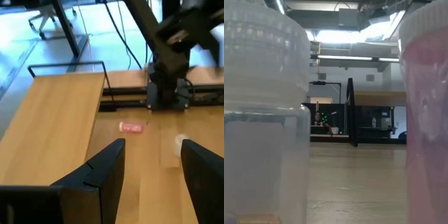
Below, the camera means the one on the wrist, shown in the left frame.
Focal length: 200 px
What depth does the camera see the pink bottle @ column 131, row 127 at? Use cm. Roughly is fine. 58 cm
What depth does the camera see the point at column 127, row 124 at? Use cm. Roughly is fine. 58 cm
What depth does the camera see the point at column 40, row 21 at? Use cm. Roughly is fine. 303 cm
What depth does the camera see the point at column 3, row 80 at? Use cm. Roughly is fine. 238 cm
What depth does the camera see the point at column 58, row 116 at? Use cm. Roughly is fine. 47 cm
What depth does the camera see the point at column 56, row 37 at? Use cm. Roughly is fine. 274 cm
